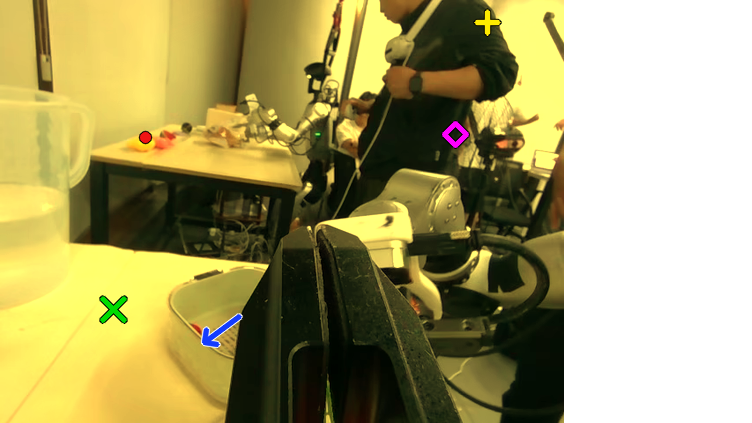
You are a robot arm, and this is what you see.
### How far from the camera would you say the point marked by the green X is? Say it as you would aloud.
forty-seven centimetres

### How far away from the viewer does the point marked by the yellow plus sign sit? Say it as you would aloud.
ninety-two centimetres

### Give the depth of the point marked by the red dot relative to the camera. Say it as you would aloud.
one hundred thirty-six centimetres

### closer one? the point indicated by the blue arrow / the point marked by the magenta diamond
the point indicated by the blue arrow

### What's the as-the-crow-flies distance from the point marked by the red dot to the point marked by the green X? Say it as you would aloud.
one hundred three centimetres

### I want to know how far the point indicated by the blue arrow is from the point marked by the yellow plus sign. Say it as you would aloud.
one hundred seven centimetres

